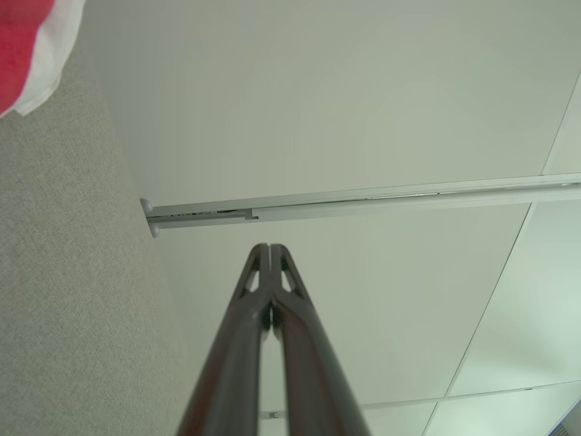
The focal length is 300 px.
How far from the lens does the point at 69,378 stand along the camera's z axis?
192 mm

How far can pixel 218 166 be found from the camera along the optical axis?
0.694 meters

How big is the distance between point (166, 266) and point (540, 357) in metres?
1.545

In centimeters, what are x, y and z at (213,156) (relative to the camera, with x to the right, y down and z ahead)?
(-17.7, -14.2, 68.2)

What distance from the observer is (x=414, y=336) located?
1.079 m

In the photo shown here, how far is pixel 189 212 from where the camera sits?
0.744 m

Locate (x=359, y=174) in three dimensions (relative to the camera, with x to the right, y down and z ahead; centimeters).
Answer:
(17.1, -10.7, 74.9)

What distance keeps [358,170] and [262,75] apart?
31.0cm

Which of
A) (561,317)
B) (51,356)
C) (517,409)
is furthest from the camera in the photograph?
(517,409)

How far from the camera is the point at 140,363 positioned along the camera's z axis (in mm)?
299

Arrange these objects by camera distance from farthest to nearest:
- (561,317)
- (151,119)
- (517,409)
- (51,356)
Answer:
1. (517,409)
2. (561,317)
3. (151,119)
4. (51,356)

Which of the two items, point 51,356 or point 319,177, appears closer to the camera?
point 51,356

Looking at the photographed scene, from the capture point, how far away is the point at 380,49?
2.034 feet

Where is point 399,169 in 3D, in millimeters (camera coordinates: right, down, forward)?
(269, -119, 755)

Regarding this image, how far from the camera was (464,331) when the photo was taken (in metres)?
1.100

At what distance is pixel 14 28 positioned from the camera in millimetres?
113

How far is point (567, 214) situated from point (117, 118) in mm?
1235

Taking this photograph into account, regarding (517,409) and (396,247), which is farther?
(517,409)

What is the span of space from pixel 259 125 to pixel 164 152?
225 millimetres

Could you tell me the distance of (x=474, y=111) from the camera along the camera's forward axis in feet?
2.314

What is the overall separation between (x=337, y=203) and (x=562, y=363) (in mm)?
1382

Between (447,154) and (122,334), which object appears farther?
(447,154)

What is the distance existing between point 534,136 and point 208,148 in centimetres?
79.7
